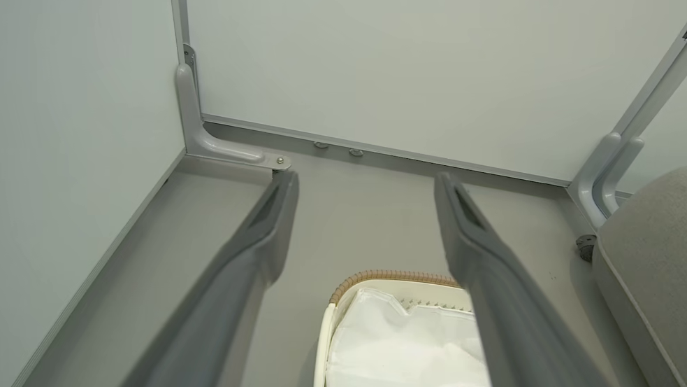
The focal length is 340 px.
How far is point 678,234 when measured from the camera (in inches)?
19.27

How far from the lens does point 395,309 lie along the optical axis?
19.59 inches

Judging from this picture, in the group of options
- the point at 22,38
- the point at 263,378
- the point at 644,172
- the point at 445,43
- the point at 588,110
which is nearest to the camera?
the point at 22,38

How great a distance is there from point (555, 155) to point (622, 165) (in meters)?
0.173

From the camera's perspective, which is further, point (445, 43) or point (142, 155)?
point (445, 43)

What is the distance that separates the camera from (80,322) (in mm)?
512

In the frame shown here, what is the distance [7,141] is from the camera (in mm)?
301

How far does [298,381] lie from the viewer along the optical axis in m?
0.505

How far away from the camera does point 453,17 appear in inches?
24.09

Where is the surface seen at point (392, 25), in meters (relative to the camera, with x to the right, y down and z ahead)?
(0.095, -0.324, 0.629)

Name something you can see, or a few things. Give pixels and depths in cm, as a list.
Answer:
- basket [326,343]: 37.3 cm

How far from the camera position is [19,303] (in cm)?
35.6

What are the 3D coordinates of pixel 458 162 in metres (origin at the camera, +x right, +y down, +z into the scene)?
(0.288, -0.079, 0.835)

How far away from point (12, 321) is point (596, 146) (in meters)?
1.067

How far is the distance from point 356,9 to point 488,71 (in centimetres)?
30.0

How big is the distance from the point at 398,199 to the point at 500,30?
415 millimetres

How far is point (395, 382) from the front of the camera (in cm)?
47.2

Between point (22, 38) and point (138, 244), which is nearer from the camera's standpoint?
point (22, 38)
